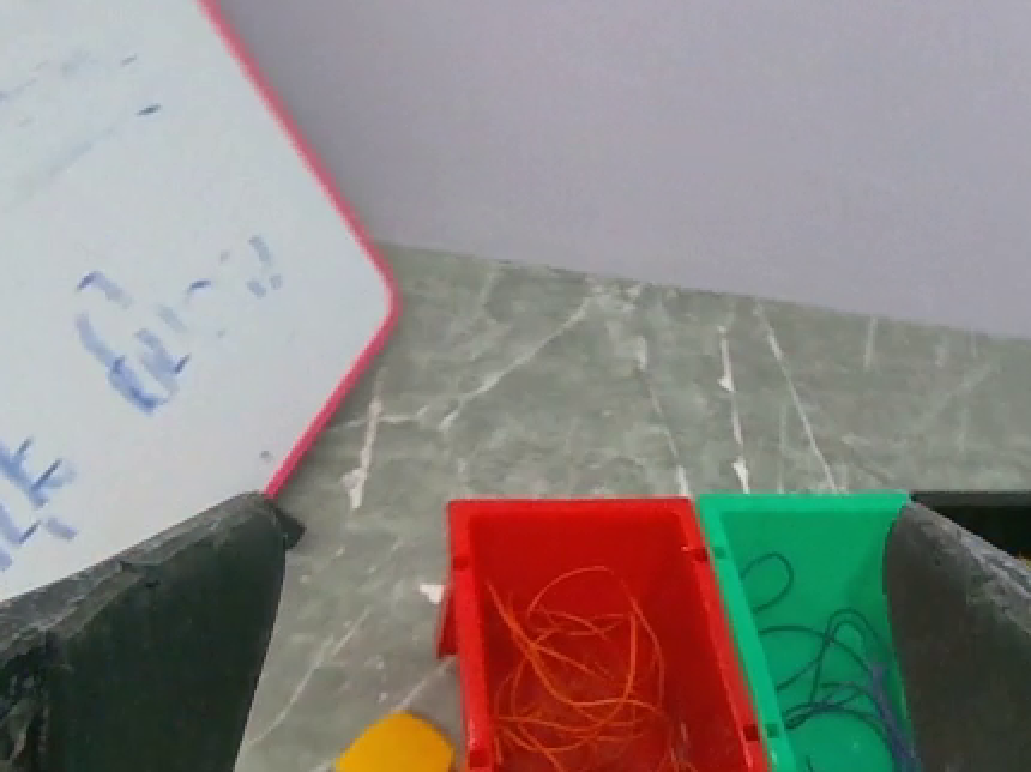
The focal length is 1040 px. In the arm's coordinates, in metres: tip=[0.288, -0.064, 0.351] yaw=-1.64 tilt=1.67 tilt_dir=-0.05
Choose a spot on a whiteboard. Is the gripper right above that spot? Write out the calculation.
Whiteboard: at (5, 308)
Going straight down, the gripper lands: below the image
Gap right in the image ~ -0.197 m
Gap up in the image ~ 0.217 m
Image right, in the arm's axes = (cos(yaw), sin(yaw)) = (cos(-1.64), sin(-1.64)) = (-0.069, -0.998)
Image up, in the arm's axes = (-sin(yaw), cos(yaw)) = (0.998, -0.069)
Move = gap right * image right + gap up * image up = -0.197 * (-0.069, -0.998) + 0.217 * (0.998, -0.069) = (0.230, 0.182) m
Goal = tip + move = (0.288, -0.064) + (0.230, 0.182) = (0.518, 0.118) m
Distance to move = sqrt(0.230**2 + 0.182**2) = 0.293 m
Lined up (within 0.02 m)? 0.293 >= 0.02, so no
